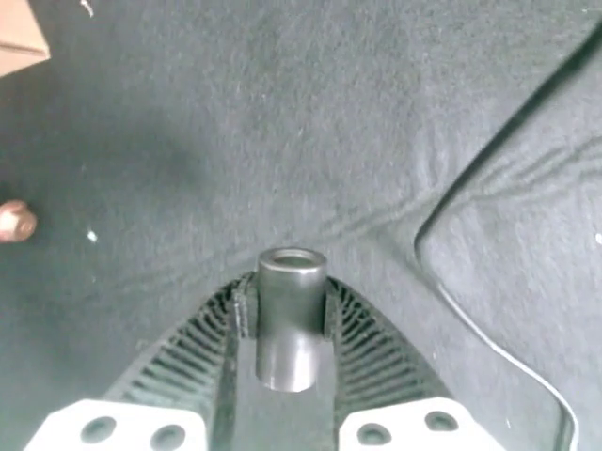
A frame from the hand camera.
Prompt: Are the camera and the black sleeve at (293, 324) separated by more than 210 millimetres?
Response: no

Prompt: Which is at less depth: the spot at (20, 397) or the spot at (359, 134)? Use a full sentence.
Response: In the depth comparison of the spot at (20, 397) and the spot at (359, 134), the closer one is the spot at (359, 134).

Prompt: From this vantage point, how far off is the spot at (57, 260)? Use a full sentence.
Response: The range from the camera to the spot at (57, 260) is 217 millimetres.

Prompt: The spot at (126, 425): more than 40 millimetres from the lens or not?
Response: yes

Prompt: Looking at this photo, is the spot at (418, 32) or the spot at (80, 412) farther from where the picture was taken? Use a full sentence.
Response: In terms of distance to the camera, between the spot at (418, 32) and the spot at (80, 412) the larger belongs to the spot at (418, 32).

